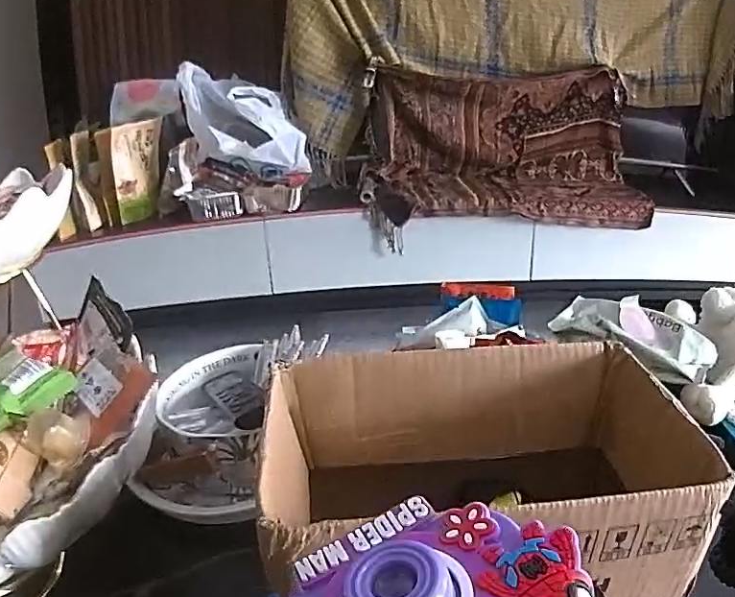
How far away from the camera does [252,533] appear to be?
1.427 ft

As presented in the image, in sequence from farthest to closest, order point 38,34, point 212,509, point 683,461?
1. point 38,34
2. point 212,509
3. point 683,461

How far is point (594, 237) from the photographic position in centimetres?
143.2

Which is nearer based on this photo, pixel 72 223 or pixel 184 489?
pixel 184 489

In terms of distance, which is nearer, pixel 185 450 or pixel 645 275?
pixel 185 450

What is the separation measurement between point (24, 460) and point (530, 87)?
58.29 inches

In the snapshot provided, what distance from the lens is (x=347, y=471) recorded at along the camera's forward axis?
377mm

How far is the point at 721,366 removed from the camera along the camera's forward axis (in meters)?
0.516

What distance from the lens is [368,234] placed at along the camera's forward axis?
4.687 feet

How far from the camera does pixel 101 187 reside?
1.423 m

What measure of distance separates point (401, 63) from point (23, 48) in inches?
111.75

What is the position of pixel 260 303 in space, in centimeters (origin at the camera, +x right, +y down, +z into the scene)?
(-27.2, 0.8, 150.6)

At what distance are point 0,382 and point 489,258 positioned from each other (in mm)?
1225

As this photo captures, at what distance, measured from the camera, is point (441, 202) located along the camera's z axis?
1.423 m

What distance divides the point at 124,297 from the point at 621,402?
53.56 inches

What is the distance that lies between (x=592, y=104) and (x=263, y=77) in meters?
0.910

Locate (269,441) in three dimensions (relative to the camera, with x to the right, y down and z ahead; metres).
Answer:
(-0.052, 0.072, 0.299)

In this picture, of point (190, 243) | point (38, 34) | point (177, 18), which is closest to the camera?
point (190, 243)

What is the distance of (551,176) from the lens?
1623 mm

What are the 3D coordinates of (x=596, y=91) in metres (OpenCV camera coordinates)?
(0.599, -0.600, 1.485)

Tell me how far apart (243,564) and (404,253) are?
110.5 cm

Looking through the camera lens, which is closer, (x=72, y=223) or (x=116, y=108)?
(x=72, y=223)

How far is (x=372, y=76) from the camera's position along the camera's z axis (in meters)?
1.448
